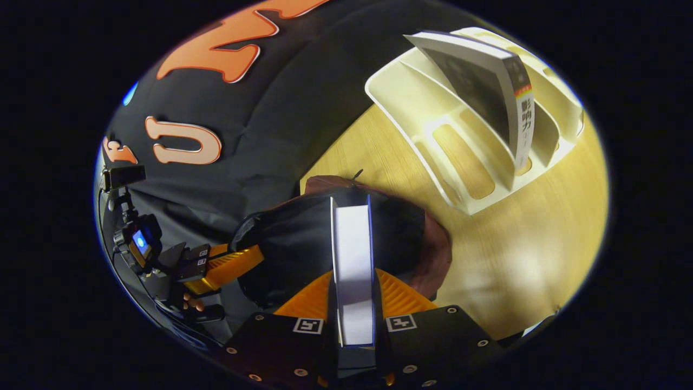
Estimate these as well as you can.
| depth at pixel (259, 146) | 48.5 centimetres |
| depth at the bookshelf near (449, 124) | 28.1 centimetres |
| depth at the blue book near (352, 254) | 14.0 centimetres |
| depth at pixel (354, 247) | 14.2 centimetres |
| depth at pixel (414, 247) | 27.2 centimetres |
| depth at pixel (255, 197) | 73.9 centimetres |
